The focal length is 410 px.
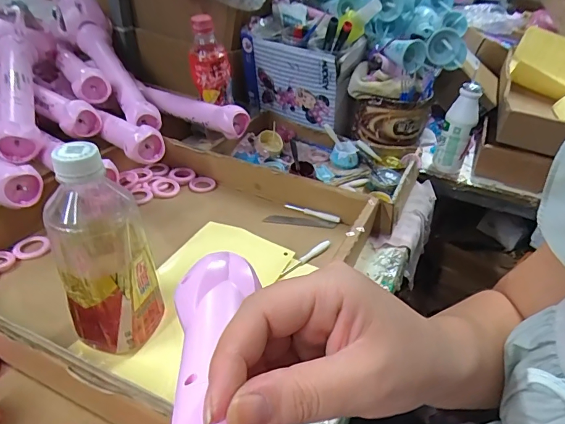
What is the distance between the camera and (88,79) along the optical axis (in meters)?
0.592

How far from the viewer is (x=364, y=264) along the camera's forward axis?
0.505 meters

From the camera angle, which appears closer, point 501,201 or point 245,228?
point 245,228

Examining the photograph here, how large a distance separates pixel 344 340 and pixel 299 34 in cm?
58.4

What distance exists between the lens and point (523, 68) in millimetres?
815

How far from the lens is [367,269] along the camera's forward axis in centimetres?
49.7

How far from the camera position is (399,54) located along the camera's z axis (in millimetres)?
649

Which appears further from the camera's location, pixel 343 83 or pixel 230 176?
pixel 343 83

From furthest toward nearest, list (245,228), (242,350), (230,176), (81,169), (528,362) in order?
(230,176) → (245,228) → (81,169) → (528,362) → (242,350)

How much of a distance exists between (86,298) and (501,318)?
31.8 cm

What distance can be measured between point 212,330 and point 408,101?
1.787 ft

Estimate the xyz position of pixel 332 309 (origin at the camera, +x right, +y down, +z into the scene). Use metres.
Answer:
(0.020, 0.039, 0.165)

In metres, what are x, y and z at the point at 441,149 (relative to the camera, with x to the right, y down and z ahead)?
(0.266, -0.105, 0.672)

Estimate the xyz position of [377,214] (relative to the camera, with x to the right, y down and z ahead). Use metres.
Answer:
(0.124, 0.003, 0.529)

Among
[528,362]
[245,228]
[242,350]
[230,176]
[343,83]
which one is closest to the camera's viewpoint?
[242,350]

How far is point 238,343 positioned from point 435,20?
0.723m

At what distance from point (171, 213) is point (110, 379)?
0.889 feet

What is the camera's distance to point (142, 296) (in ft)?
1.189

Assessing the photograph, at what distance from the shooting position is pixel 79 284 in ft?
1.075

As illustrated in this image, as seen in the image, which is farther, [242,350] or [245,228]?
[245,228]

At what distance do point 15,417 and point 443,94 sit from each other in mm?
803

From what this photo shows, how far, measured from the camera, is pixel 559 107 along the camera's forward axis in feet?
2.463

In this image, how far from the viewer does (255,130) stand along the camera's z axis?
0.689 m
